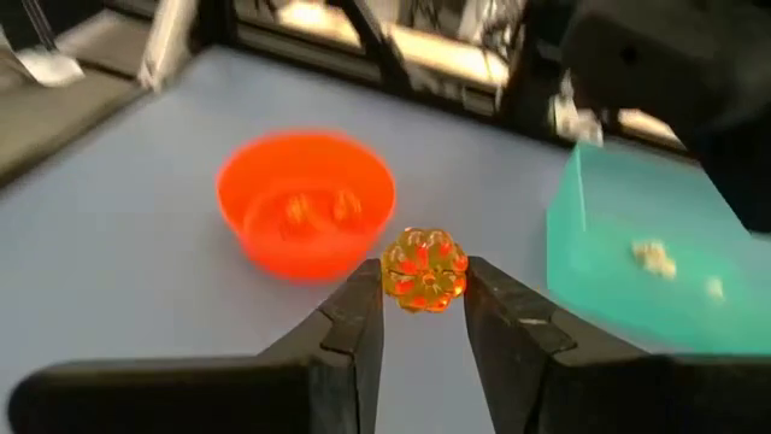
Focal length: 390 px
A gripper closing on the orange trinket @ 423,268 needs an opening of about 2.1 centimeters.
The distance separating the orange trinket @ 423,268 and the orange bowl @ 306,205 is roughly 20.9 centimeters.
